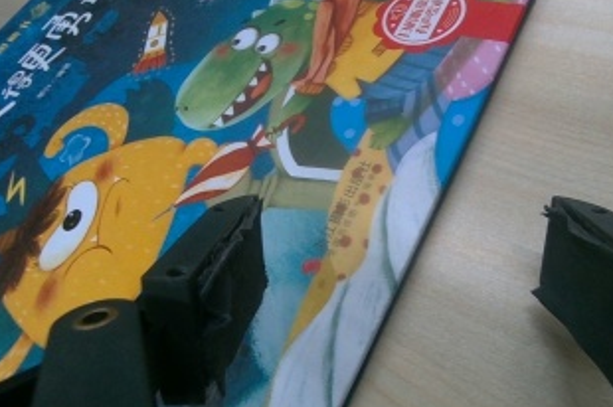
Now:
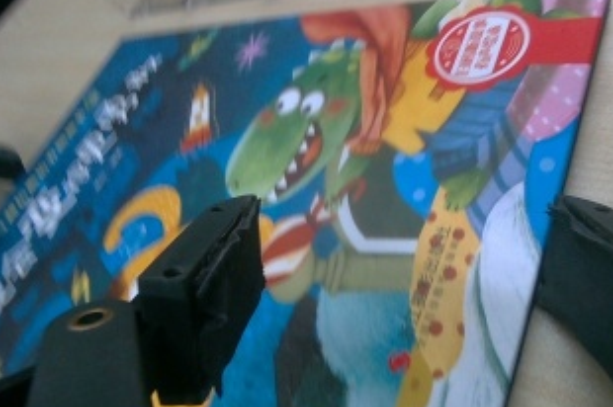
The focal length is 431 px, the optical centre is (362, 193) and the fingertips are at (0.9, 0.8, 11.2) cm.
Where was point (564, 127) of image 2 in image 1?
[477, 91]
